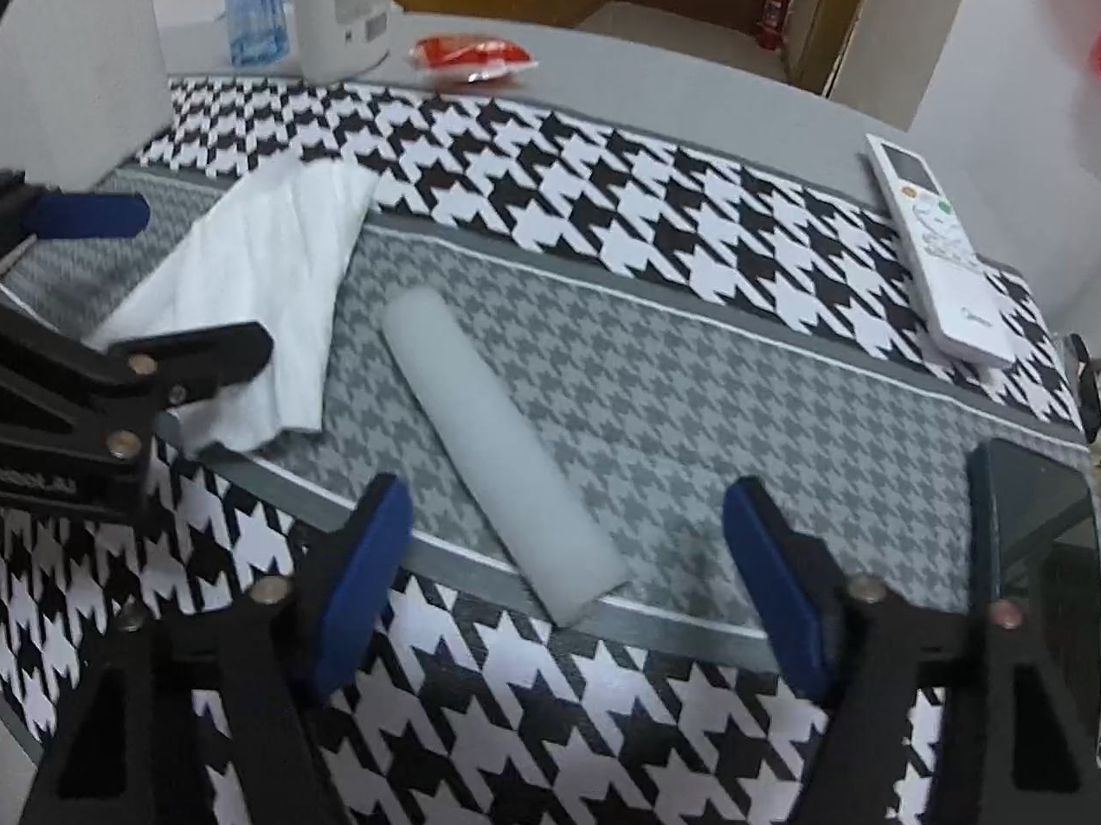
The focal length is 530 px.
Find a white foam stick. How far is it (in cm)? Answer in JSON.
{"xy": [563, 553], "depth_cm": 11.8}
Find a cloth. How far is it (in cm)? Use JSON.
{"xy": [269, 256], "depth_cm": 16.6}
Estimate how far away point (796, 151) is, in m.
0.286
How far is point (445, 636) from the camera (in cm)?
11.0
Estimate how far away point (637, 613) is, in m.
0.119
